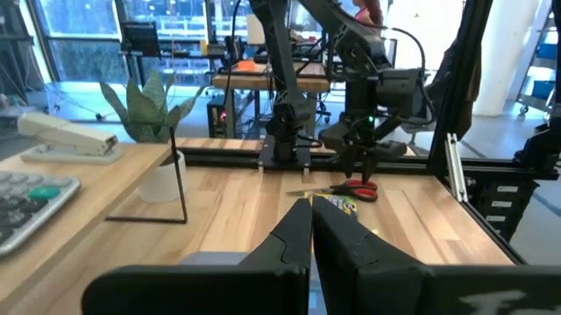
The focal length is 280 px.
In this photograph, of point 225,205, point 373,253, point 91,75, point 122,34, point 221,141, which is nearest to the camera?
point 373,253

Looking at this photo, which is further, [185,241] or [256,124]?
[256,124]

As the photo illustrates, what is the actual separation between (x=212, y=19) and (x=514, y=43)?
12.550 feet

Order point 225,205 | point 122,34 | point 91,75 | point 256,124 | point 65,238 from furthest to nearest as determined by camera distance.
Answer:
point 91,75 → point 122,34 → point 256,124 → point 225,205 → point 65,238

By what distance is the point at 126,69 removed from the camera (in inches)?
148.96

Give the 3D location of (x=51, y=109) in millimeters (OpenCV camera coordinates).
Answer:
(-2938, -638, 3555)

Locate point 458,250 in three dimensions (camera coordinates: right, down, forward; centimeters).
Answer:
(27.8, 14.4, 44.8)

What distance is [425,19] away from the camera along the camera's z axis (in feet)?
11.853

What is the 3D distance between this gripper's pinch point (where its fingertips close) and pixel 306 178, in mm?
547

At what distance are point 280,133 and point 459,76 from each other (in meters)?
0.392

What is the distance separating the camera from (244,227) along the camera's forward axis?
492 millimetres

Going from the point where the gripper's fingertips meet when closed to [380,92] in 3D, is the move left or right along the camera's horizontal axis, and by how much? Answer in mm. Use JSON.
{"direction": "right", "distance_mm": 159}

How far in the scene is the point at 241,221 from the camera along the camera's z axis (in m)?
0.505

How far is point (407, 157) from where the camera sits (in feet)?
2.361

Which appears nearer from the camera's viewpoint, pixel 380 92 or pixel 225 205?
pixel 380 92

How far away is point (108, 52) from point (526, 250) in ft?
15.677

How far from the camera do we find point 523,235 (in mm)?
1848

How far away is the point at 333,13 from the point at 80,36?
447.2cm

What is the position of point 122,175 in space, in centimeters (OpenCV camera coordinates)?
(-19.5, 1.9, 34.2)

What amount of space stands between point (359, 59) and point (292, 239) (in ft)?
1.587

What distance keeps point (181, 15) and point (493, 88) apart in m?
4.203

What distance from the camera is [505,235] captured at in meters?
0.722

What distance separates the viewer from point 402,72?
1.567 ft

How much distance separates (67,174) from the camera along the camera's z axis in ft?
1.109

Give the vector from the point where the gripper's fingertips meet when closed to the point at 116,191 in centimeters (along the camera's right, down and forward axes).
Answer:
(-19.4, 1.5, 20.1)

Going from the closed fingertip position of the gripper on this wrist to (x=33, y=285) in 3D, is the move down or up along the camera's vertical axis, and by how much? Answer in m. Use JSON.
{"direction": "down", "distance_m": 0.074}
